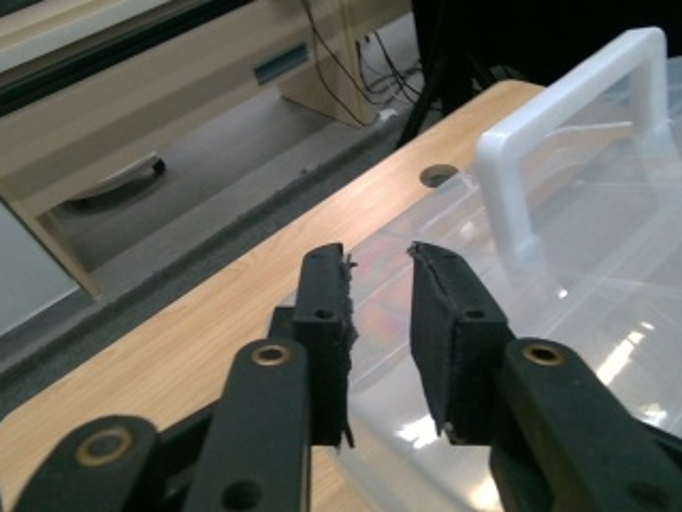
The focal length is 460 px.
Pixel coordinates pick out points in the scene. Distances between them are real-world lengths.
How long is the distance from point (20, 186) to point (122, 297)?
420 millimetres

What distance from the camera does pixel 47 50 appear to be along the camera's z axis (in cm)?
107.0

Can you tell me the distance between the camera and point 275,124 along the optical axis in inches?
77.78

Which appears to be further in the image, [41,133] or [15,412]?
[41,133]

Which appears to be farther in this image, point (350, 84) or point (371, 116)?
point (371, 116)

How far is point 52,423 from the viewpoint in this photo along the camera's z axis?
42.7 cm

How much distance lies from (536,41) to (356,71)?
70.6cm

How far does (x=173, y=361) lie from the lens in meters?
0.451

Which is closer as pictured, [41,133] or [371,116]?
[41,133]

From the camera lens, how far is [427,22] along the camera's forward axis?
1458 mm

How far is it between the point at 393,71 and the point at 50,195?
54.68 inches

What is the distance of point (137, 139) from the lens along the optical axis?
1316 mm

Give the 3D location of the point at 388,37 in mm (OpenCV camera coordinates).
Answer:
(223, -1020, 2149)

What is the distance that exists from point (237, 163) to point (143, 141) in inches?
20.32

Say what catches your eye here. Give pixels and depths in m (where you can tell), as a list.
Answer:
- lid (648, 280)
- handle (570, 92): 0.203 m

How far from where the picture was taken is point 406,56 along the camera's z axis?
2.071 metres

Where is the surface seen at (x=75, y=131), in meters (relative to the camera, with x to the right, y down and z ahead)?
(-0.709, -0.333, 1.206)

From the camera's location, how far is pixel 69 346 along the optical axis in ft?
4.277
